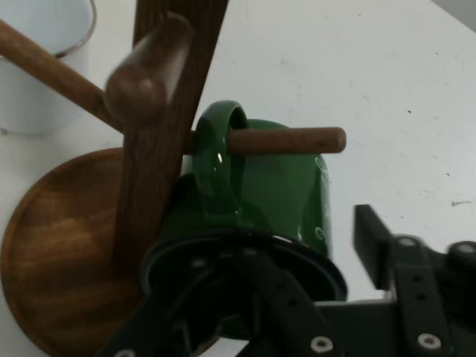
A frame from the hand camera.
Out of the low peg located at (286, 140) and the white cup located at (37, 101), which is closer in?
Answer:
the low peg
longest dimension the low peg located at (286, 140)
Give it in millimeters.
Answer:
roughly 42 mm
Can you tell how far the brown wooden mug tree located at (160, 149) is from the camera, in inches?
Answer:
roughly 6.2 in
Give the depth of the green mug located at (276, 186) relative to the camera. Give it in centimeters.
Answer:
roughly 18.3 cm
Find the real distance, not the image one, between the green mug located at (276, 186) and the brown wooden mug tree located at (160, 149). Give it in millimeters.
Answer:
roughly 51 mm
